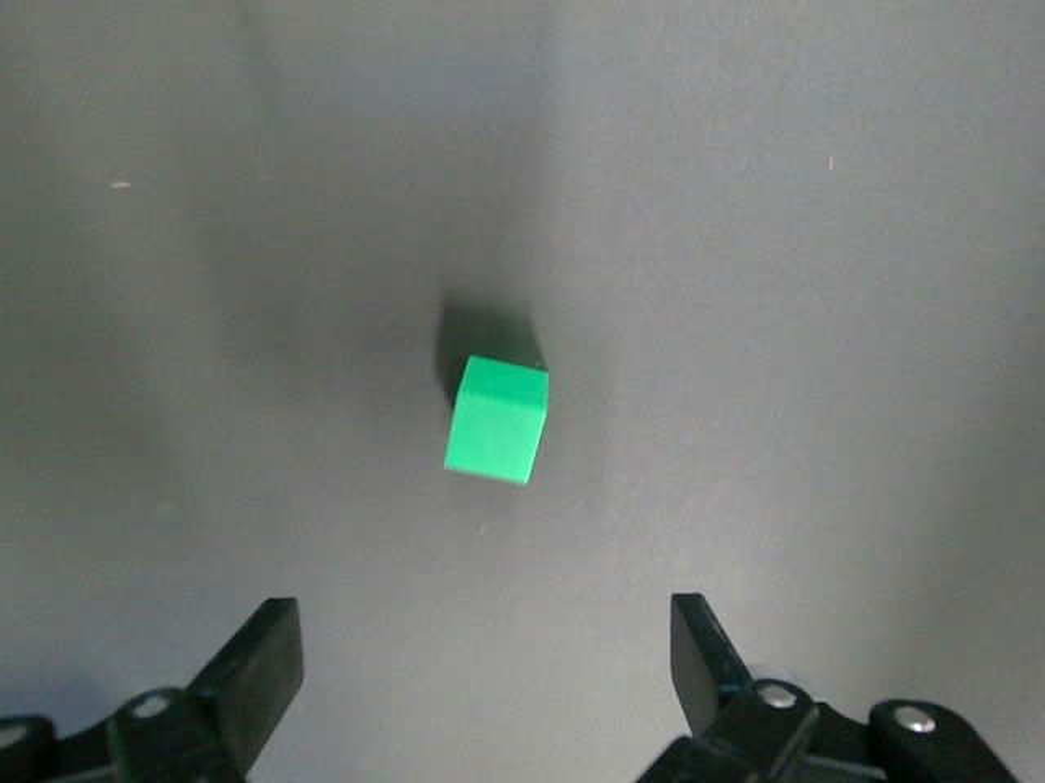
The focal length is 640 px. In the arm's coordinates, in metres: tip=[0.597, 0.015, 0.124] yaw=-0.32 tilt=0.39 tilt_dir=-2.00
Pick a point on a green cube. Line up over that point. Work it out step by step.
Green cube: at (502, 398)
Spot straight below the gripper: (510, 448)
Gap right in the picture: about -0.002 m
Gap up in the picture: about 0.020 m
Picture right, in the arm's axes = (cos(yaw), sin(yaw)) = (cos(-0.32), sin(-0.32)) = (0.949, -0.315)
Picture up, in the arm's axes = (-sin(yaw), cos(yaw)) = (0.315, 0.949)
Move = gap right * picture right + gap up * picture up = -0.002 * (0.949, -0.315) + 0.020 * (0.315, 0.949) = (0.004, 0.020) m
New position = tip + move = (0.597, 0.015) + (0.004, 0.020) = (0.601, 0.035) m
Distance to move = sqrt(0.004^2 + 0.020^2) = 0.02040 m
Lined up to begin with (within 0.02 m)? 0.02040 >= 0.02, so no
